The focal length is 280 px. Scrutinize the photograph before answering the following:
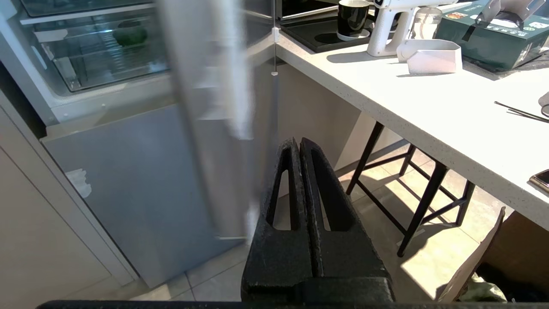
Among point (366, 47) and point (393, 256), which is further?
point (393, 256)

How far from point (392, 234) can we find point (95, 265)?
4.232 feet

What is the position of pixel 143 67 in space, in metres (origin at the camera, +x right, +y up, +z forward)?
(-0.345, 0.229, 0.734)

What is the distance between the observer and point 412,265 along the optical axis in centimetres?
125.1

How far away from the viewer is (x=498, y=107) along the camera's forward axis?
585 millimetres

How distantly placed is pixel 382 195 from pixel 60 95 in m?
1.464

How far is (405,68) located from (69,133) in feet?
2.784

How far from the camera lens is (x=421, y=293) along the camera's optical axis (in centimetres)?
115.4

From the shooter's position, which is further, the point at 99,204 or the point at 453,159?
the point at 99,204

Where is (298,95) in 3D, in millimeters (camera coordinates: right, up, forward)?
(89, 224, 1067)

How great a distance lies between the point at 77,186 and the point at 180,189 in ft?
0.922

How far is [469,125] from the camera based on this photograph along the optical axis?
54.2 cm

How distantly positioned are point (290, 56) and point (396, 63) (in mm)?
301

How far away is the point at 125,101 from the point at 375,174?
1.378 m

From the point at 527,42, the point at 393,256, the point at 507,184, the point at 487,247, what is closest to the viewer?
the point at 507,184

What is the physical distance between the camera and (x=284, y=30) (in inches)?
37.64

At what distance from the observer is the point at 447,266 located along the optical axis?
49.11 inches

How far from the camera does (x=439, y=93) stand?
2.078 feet

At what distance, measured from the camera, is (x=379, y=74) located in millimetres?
713

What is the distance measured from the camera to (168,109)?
29.08 inches

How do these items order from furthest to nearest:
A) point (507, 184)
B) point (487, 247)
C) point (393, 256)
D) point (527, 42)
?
point (393, 256), point (487, 247), point (527, 42), point (507, 184)

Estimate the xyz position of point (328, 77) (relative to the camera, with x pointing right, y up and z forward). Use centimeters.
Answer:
(14.0, 20.0, 72.5)
